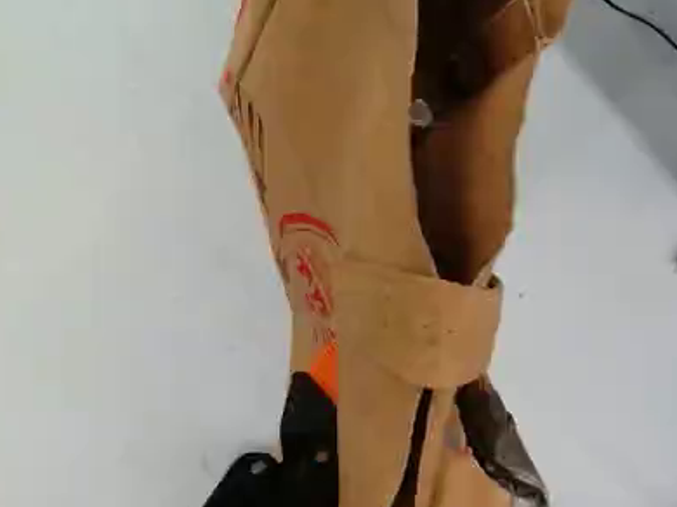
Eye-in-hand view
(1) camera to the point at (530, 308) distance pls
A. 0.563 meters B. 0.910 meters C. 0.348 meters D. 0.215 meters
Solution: B. 0.910 meters
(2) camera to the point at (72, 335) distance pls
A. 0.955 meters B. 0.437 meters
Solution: A. 0.955 meters
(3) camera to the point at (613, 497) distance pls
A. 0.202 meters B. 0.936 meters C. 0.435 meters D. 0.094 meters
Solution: B. 0.936 meters
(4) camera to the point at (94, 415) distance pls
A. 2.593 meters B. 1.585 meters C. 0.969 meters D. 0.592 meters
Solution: C. 0.969 meters
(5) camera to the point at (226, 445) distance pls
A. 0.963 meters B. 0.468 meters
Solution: A. 0.963 meters
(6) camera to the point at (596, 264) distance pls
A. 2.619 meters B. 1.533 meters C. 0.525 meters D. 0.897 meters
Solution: D. 0.897 meters
